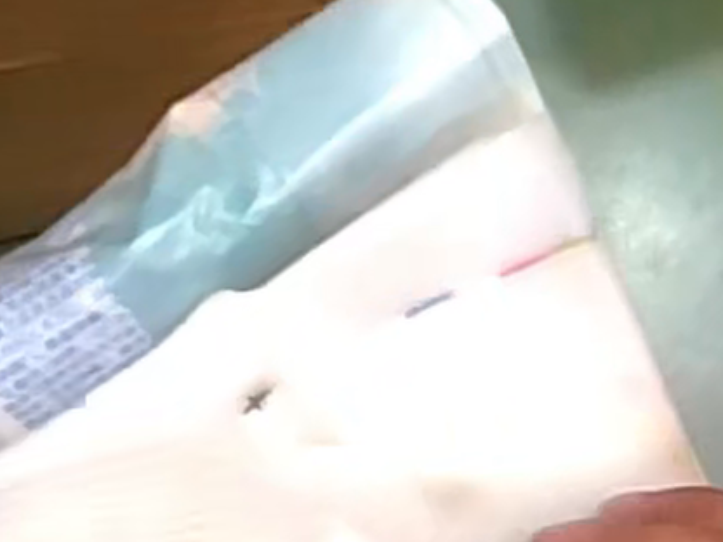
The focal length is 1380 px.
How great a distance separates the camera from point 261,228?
26.3cm

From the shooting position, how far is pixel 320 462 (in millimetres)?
263

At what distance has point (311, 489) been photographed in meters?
0.250

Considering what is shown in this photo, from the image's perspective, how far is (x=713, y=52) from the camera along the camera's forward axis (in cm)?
72.1

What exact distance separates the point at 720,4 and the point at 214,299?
1.741ft

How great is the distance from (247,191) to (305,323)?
1.12 inches

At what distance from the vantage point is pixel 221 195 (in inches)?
10.39

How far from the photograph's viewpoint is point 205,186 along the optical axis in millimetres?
264

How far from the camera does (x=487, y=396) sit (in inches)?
11.83

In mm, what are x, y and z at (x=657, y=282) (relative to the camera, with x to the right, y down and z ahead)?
(154, 6, 708)

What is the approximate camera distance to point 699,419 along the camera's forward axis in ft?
2.282

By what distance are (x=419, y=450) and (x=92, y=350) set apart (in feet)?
0.244

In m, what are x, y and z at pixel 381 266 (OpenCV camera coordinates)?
(0.004, -0.001, 0.266)

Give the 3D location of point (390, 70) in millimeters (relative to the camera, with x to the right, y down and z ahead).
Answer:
(6, -39, 268)

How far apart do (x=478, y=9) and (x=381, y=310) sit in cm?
6.2

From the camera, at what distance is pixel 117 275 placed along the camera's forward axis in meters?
0.262
